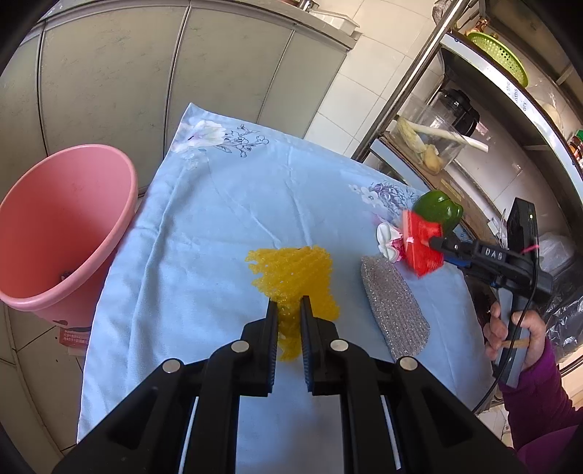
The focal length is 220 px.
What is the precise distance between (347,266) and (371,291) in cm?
4.3

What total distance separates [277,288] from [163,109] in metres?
0.68

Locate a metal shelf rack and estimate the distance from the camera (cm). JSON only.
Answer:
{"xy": [408, 84], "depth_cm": 38.9}

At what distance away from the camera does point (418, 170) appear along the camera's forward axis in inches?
18.83

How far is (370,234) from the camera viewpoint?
0.947 feet

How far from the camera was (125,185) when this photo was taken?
19.2 centimetres

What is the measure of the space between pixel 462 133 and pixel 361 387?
31.09 inches

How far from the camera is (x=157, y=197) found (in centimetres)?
18.8

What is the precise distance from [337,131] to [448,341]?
3.395 ft

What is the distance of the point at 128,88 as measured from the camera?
1.170 ft

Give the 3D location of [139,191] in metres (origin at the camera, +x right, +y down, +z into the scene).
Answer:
(-0.546, -0.202, 0.665)

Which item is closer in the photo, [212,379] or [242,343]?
[212,379]

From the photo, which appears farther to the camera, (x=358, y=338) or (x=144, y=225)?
(x=358, y=338)

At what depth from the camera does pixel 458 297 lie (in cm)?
29.7

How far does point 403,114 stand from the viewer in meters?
0.48

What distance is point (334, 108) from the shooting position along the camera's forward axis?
0.94 meters

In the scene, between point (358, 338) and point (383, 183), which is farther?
point (383, 183)

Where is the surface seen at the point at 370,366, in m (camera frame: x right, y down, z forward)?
(0.028, 0.042, 0.067)
